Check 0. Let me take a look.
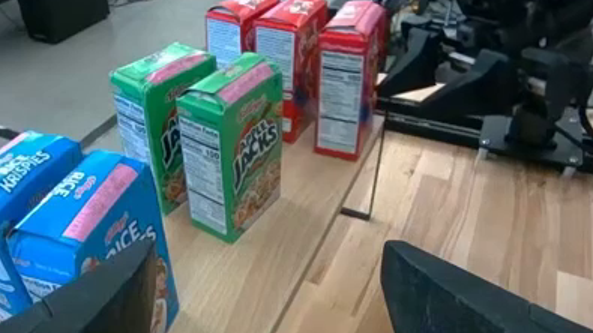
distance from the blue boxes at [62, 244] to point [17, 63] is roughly 3.33 m
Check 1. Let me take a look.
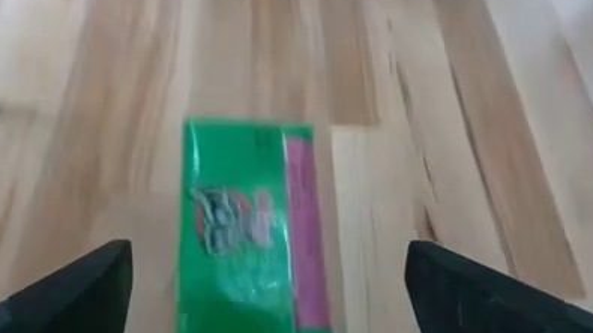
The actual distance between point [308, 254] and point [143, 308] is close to 0.13 m.
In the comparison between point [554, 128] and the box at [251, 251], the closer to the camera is the box at [251, 251].
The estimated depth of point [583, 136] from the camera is 0.34 m.
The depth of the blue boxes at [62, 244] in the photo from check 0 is 0.20 m.
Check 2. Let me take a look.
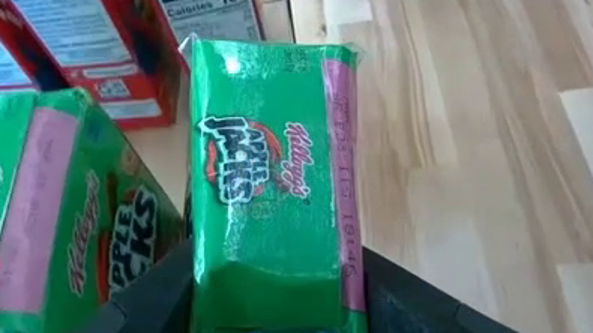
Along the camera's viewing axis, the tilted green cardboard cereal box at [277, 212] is 0.09 m out.
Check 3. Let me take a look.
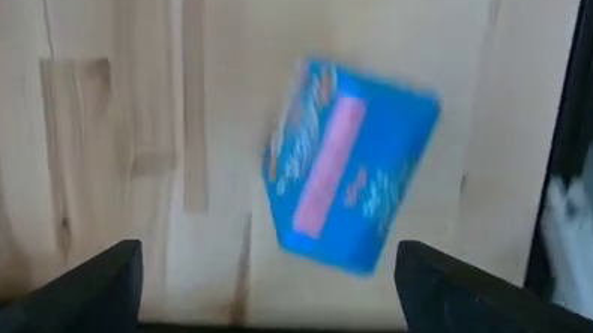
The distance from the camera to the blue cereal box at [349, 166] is 0.18 m.
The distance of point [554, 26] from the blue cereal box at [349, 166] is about 0.20 m.
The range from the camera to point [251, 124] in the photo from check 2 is 0.10 m.
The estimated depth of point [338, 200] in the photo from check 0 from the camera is 0.42 m.
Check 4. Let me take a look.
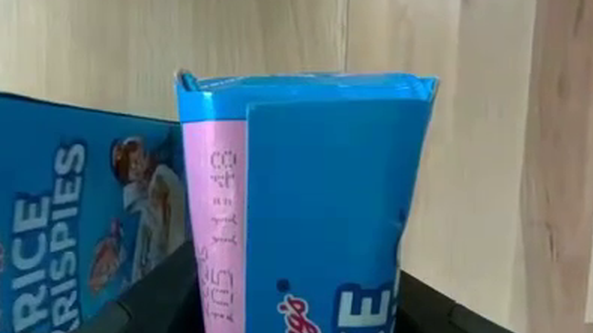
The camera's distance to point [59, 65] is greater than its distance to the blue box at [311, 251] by 0.13 m.
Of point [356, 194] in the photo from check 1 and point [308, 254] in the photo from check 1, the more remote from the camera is point [356, 194] in the photo from check 1.
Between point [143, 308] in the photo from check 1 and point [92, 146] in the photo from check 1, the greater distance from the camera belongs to point [92, 146] in the photo from check 1.
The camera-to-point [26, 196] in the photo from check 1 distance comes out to 0.24 m.
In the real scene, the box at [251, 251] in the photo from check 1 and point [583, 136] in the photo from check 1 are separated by 0.30 m, point to point.
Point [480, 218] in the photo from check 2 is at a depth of 0.38 m.
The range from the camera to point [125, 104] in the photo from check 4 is 0.20 m.
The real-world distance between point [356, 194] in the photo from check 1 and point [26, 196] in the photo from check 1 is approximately 0.18 m.
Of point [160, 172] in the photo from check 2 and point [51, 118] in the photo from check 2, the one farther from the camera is point [160, 172] in the photo from check 2.
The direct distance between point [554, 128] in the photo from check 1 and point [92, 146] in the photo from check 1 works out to 0.30 m.
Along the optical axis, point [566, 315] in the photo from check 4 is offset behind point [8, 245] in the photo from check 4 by 0.24 m.
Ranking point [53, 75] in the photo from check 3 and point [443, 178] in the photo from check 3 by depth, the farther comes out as point [443, 178] in the photo from check 3.
